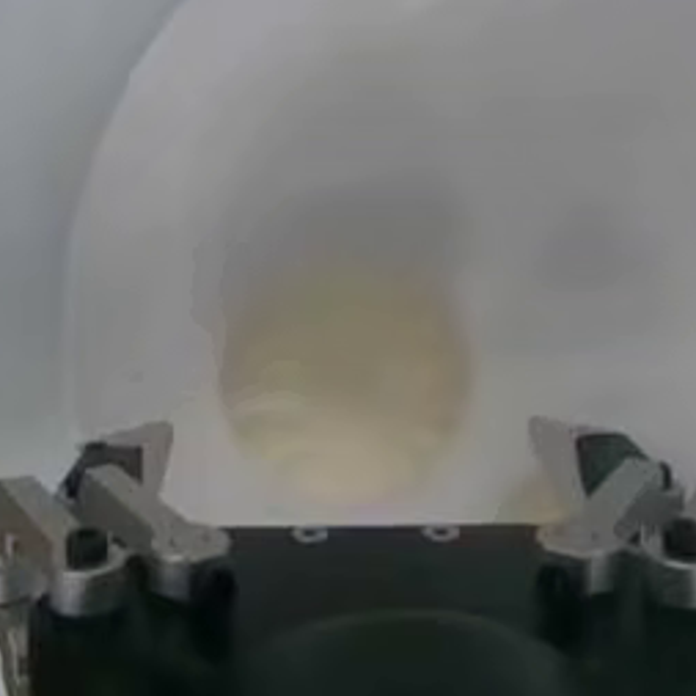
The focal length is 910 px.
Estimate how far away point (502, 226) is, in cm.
30.6
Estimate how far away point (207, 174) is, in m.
0.301
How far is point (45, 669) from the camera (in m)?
0.135
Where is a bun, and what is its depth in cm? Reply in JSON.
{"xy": [342, 372], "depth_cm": 30.9}
